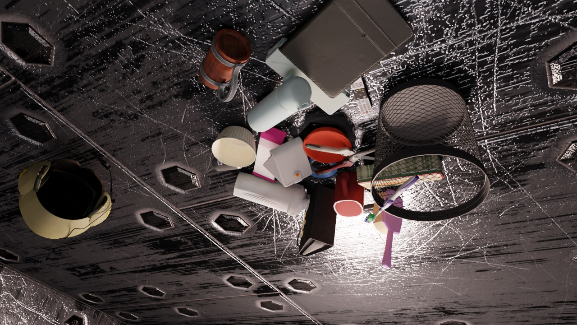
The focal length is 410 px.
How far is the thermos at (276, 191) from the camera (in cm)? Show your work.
Edge pixels: (233, 187), (309, 203)
Real size across the view ≈ 22.5 cm
Apparent size = √((309 - 233)² + (203 - 187)²) = 78 px
Depth = focal length × real size / apparent size = 410 × 22.5 / 78 = 118.3 cm
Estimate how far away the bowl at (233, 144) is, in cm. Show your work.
Edge pixels: (211, 147), (255, 146)
Real size across the view ≈ 11.6 cm
Apparent size = √((255 - 211)² + (147 - 146)²) = 44 px
Depth = focal length × real size / apparent size = 410 × 11.6 / 44 = 108.1 cm
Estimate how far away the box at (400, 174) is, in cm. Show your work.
Edge pixels: (357, 177), (442, 167)
Real size across the view ≈ 21.8 cm
Apparent size = √((442 - 357)² + (177 - 167)²) = 86 px
Depth = focal length × real size / apparent size = 410 × 21.8 / 86 = 103.9 cm
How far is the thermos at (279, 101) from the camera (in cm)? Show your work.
Edge pixels: (247, 122), (309, 85)
Real size across the view ≈ 15.9 cm
Apparent size = √((309 - 247)² + (122 - 85)²) = 72 px
Depth = focal length × real size / apparent size = 410 × 15.9 / 72 = 90.5 cm
